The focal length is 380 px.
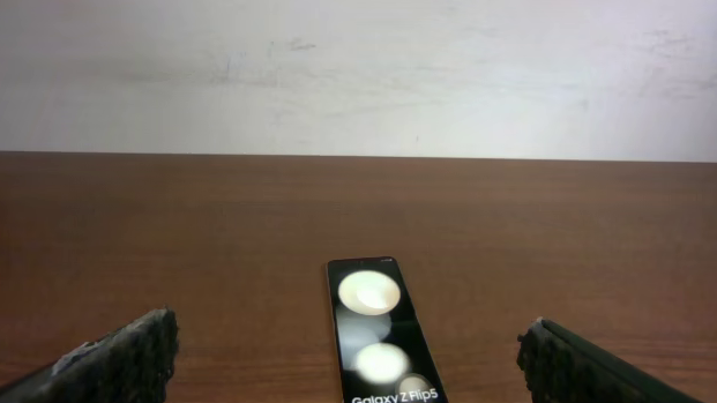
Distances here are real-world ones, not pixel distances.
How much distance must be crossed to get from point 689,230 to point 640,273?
0.148 m

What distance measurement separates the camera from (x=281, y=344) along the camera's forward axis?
11.48 inches

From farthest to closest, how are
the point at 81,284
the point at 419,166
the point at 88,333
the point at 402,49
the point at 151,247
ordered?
the point at 419,166 > the point at 402,49 > the point at 151,247 > the point at 81,284 > the point at 88,333

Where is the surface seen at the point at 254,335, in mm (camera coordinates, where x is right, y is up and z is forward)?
(-83, -107, 298)

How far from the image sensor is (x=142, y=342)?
0.261 ft

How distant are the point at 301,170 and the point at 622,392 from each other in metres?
0.526

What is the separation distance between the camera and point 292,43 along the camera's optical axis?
1.761ft

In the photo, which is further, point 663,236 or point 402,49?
point 402,49

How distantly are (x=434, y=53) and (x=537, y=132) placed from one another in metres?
0.221

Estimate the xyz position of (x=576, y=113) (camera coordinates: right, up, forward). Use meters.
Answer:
(0.354, 0.142, 0.605)

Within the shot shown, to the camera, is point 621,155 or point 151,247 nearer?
point 151,247

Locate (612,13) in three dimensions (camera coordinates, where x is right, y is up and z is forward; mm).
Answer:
(364, 270, 535)

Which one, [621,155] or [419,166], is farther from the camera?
[621,155]

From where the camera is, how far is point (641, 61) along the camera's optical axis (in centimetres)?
57.0

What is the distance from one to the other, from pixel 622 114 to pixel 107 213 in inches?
30.23

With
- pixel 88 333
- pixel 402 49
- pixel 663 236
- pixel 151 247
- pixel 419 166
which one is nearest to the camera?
pixel 88 333

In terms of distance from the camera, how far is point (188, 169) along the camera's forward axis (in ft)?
1.833

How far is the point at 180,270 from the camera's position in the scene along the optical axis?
36.1 cm

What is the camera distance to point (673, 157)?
0.650m

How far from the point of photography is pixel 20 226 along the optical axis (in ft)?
1.359

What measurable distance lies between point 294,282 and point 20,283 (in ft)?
0.823

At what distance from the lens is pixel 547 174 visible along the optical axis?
0.584m
